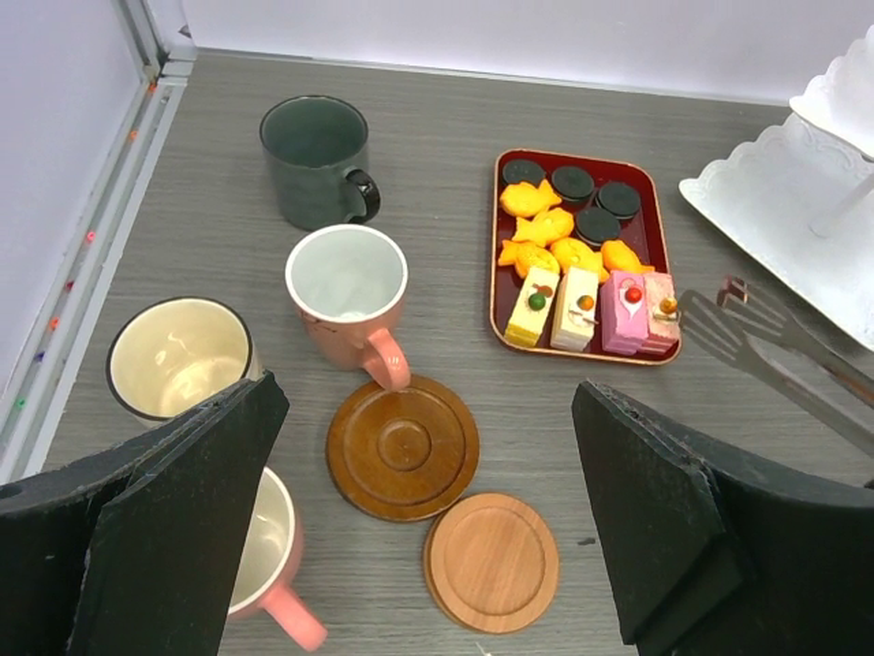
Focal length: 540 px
Hauling the cream mug at (183,349) over to the pink mug at (347,276), which side of the cream mug at (183,349) is the trailing side, left or right?
[a] right
[b] left

b

Seen through the back of a slide of this image, which side holds the cream mug at (183,349), left or right?
[a] right
[b] left

a

If the dark green mug at (314,135) were removed, would the number of items to the left of the gripper, from the camera's view, go down?
[a] yes
[b] no

a

